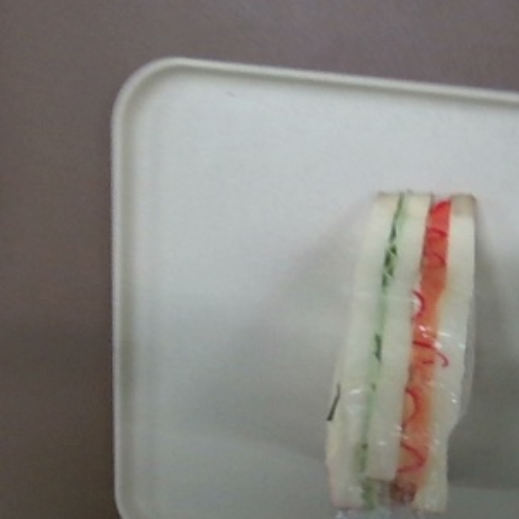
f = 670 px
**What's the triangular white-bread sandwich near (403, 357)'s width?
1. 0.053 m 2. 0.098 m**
1

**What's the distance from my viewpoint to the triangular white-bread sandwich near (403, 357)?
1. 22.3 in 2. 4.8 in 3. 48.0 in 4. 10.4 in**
4

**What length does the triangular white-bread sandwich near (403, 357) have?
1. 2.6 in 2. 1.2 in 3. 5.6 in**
3

